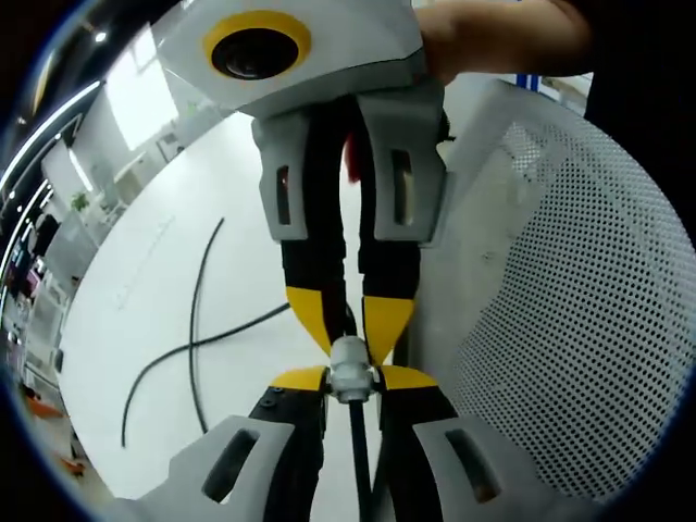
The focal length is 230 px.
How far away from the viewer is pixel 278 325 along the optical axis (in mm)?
258

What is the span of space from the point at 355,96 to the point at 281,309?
248mm

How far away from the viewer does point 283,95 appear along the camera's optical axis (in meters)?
0.062

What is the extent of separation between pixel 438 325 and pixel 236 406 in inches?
9.62

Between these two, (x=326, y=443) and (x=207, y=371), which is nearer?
(x=326, y=443)

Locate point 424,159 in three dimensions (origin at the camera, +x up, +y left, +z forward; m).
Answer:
(0.033, -0.023, 0.066)

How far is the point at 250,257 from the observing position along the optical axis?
0.333 m

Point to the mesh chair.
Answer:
[566,306]

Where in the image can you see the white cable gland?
(350, 364)

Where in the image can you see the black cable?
(359,462)

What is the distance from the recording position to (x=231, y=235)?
0.375 m

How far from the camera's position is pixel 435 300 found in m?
0.244

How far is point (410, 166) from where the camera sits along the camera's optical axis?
70 millimetres

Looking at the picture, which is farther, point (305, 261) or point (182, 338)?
point (182, 338)

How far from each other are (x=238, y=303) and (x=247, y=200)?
24.9 centimetres

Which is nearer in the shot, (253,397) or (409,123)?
(409,123)

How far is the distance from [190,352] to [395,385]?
0.296 meters

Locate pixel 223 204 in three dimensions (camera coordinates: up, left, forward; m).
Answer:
(0.131, 0.286, 0.446)

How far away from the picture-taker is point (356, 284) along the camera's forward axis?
0.277m

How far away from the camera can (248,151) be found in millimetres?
625
